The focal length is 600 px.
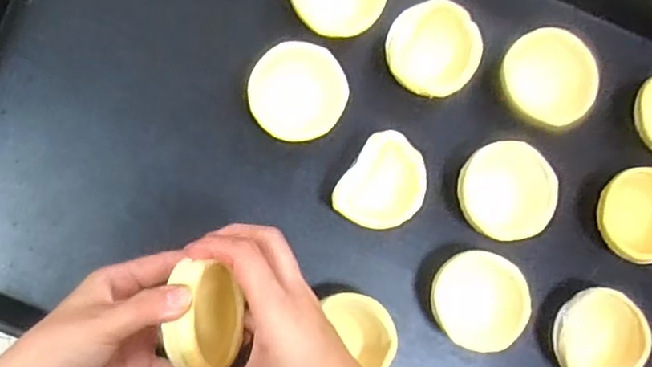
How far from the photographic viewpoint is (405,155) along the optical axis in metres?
0.454

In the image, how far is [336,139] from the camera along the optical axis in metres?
0.470

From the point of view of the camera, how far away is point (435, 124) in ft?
1.613

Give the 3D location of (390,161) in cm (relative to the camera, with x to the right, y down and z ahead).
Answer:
(4.6, -1.6, 45.5)

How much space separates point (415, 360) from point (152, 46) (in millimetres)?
310

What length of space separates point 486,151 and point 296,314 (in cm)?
22.4

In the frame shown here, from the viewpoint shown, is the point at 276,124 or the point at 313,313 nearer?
the point at 313,313

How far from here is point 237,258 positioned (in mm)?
320

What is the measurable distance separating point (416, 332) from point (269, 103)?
0.207 m

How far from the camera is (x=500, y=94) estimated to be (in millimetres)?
493

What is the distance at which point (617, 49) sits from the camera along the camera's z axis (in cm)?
50.8

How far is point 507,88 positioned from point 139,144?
0.937 ft

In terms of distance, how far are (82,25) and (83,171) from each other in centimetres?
11.0

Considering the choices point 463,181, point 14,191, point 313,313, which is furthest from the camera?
point 463,181

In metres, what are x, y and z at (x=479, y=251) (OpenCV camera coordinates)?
(0.110, 0.050, 0.461)

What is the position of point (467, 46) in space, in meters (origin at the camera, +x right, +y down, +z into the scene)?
(0.105, -0.102, 0.476)

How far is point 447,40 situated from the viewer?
1.558ft

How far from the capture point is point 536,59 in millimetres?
496

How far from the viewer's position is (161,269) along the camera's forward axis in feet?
1.152

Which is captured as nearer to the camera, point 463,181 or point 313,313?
point 313,313

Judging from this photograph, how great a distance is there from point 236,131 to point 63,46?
0.471 ft

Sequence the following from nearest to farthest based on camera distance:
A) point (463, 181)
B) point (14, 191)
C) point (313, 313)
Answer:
point (313, 313) → point (14, 191) → point (463, 181)
